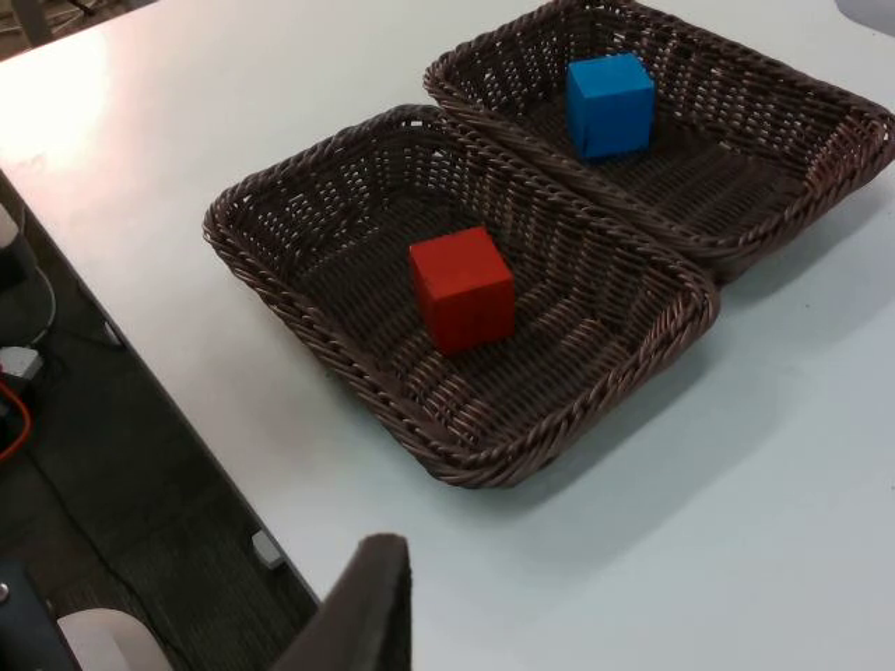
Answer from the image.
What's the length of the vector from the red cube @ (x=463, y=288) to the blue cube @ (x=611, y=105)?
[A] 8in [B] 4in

A

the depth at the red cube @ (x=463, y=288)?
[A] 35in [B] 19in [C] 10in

B

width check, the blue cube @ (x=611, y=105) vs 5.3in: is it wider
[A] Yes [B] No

B

